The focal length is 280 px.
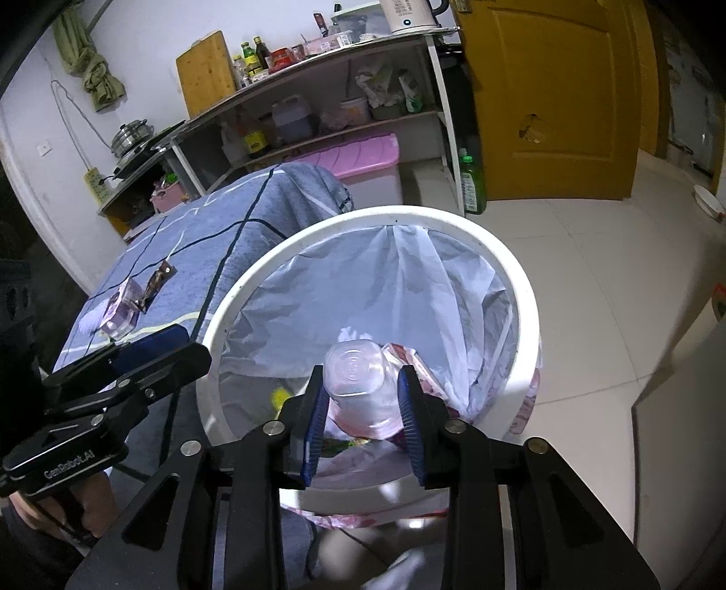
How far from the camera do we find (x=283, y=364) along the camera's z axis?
0.860 ft

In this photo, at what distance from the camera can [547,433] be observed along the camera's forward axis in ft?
1.56

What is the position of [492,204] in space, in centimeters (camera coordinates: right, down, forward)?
(54.6, -42.1, 101.8)

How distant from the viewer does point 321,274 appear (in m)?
0.28

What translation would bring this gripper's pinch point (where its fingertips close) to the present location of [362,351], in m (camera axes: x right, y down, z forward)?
(0.000, -0.013, 0.017)

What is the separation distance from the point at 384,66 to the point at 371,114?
244mm

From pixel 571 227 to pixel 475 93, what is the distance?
1.993ft

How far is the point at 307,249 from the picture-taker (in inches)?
10.40

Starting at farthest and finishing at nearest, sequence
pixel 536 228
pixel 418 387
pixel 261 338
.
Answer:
pixel 536 228 > pixel 261 338 > pixel 418 387

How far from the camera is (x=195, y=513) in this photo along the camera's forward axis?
1.72 inches

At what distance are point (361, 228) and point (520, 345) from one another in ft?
0.59

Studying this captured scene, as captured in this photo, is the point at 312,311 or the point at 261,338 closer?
the point at 261,338

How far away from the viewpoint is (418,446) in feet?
0.25

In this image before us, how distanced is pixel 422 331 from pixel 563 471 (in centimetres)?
23.5

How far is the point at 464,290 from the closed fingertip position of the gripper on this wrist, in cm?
12.7

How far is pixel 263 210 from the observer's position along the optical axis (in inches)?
13.74

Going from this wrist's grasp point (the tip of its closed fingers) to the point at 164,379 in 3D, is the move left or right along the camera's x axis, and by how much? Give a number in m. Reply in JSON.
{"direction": "left", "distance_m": 0.093}

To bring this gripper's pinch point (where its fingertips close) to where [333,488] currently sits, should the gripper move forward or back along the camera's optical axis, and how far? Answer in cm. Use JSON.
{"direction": "back", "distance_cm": 1.8}

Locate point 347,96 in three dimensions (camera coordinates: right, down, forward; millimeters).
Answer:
(-60, -950, 1010)

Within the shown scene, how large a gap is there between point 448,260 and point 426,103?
1071 millimetres

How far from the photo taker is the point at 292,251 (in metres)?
0.26

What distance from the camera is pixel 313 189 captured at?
0.47 metres

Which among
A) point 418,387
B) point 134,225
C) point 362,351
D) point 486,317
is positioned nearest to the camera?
point 418,387

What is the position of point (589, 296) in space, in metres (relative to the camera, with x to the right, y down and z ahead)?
(0.691, -0.029, 0.639)

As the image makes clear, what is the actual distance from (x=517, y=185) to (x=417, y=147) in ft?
1.74

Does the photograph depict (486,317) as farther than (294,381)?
No
